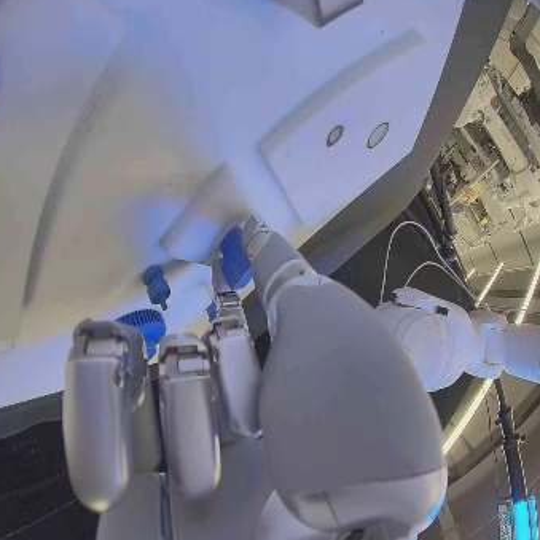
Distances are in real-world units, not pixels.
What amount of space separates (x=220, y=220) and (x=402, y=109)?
14.9cm

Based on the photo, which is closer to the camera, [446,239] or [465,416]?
[446,239]

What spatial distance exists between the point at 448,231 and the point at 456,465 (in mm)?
3199

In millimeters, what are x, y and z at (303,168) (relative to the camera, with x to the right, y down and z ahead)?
(20, -51, 128)

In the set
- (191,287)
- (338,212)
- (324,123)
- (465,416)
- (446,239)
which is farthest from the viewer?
(465,416)

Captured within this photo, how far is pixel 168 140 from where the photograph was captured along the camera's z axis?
2.88 inches

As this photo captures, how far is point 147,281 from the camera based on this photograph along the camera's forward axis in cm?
12.4

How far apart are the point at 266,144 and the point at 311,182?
2.08 inches

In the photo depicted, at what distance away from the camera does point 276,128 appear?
0.101 metres

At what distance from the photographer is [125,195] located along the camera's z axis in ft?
0.251

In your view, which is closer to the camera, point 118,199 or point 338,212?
point 118,199

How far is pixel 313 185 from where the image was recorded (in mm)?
151

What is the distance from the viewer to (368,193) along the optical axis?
0.860ft

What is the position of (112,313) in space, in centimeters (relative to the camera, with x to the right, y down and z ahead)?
(-10.7, 2.0, 12.3)

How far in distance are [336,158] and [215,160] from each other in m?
0.086

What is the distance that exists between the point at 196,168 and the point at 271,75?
0.147ft

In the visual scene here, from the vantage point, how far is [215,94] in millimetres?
71

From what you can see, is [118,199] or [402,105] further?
[402,105]

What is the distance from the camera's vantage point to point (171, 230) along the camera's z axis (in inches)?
4.30

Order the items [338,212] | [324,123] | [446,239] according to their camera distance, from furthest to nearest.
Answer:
[446,239]
[338,212]
[324,123]

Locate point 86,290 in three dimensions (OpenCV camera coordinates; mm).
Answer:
(-100, 5, 94)

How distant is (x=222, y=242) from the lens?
13.7 cm
